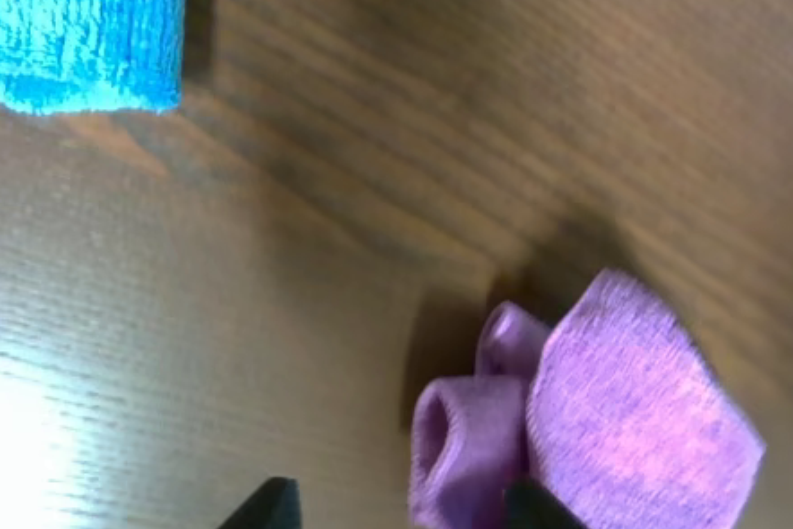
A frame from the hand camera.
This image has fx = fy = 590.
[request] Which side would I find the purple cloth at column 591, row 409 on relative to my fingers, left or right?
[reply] Right
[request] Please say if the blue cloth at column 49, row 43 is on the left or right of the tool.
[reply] Left
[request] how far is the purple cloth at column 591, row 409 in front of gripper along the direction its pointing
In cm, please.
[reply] 10 centimeters
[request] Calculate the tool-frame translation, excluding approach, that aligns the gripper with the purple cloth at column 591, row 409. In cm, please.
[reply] Right: 7 centimeters and down: 6 centimeters
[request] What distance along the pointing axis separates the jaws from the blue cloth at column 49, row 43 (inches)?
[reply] 3 inches
